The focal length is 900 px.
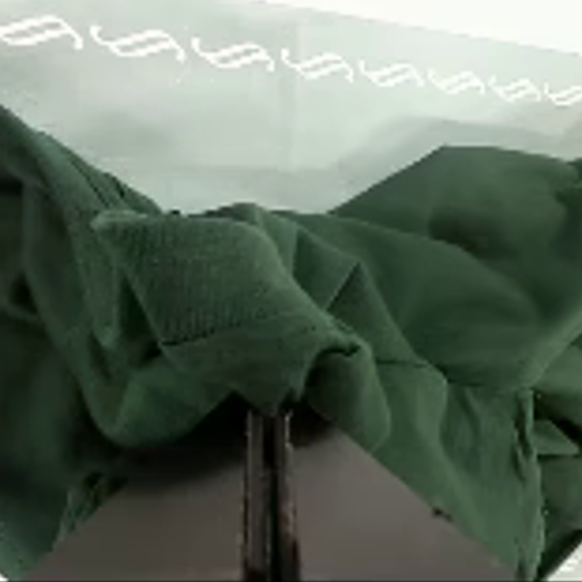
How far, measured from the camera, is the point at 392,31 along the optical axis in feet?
1.08

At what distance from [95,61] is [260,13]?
2.42 inches

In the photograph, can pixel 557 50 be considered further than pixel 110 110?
Yes

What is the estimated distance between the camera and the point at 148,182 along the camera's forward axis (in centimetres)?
28.2

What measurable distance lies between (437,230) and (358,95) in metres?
0.06

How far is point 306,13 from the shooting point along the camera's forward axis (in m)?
0.31

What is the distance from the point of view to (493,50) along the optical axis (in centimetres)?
36.2

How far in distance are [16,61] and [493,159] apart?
191 mm

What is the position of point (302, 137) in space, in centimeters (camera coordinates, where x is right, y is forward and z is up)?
(0.4, 31.4, 5.4)

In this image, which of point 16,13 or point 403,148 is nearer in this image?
point 16,13

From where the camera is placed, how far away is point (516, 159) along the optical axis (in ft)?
1.20

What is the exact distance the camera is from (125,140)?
27.5cm

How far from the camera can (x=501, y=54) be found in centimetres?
36.5

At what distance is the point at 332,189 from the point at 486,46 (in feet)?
0.31

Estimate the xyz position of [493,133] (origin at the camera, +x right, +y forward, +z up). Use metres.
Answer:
(0.083, 0.370, 0.065)

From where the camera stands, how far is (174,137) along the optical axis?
0.28 meters

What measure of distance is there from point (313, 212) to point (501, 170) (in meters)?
0.09

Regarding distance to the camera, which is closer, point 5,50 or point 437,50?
point 5,50

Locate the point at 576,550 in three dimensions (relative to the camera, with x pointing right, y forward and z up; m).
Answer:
(0.141, 0.449, -0.128)

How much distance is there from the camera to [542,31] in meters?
0.38
